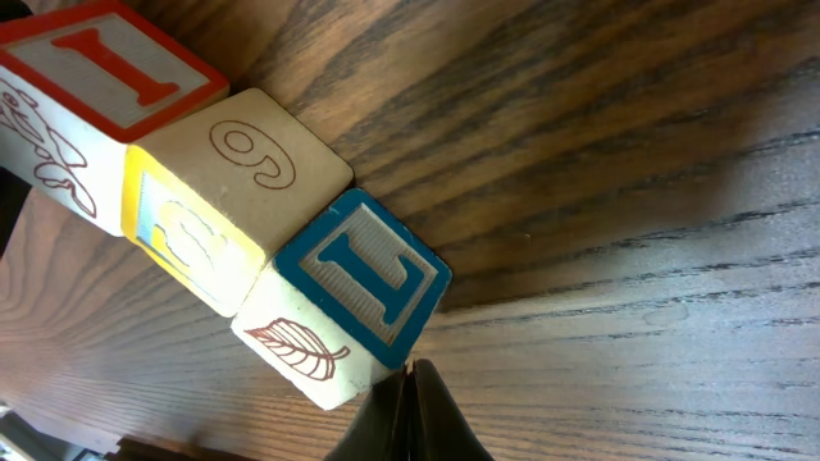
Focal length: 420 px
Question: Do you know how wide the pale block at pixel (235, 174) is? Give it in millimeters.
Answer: ~29 mm

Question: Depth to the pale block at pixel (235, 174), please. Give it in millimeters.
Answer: ~76 mm

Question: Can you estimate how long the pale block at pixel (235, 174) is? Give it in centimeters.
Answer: ~4.2 cm

